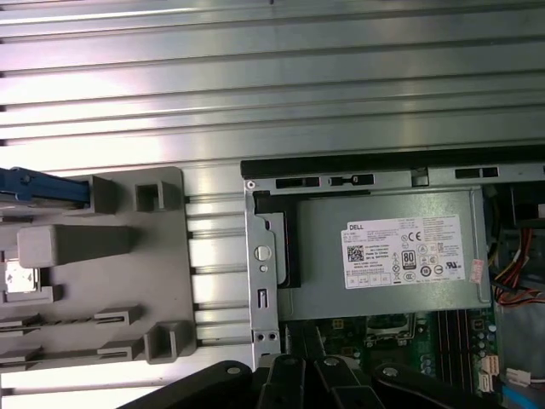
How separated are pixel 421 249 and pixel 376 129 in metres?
0.20

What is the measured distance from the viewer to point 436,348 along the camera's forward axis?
0.35 metres

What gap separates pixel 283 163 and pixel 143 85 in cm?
25.6

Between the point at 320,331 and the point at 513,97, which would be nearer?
the point at 320,331

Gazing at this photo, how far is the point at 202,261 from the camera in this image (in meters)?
0.37

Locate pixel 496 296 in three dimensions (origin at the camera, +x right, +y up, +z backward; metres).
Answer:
(0.224, -0.088, -0.334)

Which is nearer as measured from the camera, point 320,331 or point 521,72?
point 320,331

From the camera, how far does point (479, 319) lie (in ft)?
1.14

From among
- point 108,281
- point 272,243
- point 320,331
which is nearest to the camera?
point 272,243

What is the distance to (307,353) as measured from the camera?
0.418ft

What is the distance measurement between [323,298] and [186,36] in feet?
1.09

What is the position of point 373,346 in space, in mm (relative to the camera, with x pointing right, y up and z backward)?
(105, -143, -347)

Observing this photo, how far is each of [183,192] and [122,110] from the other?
0.12 metres

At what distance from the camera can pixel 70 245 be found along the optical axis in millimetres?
250

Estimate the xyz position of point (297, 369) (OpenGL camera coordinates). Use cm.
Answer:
(0.8, -5.1, -10.6)

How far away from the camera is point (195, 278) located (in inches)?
14.60

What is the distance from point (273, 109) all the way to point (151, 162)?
150 millimetres

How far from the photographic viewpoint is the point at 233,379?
3.95 inches

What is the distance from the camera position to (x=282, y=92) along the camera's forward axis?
37.9cm

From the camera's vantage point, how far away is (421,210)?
0.22 metres

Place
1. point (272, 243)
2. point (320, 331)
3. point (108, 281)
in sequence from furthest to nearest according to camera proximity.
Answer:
point (108, 281) → point (320, 331) → point (272, 243)

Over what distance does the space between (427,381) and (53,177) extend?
307 mm

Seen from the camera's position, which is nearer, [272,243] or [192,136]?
[272,243]
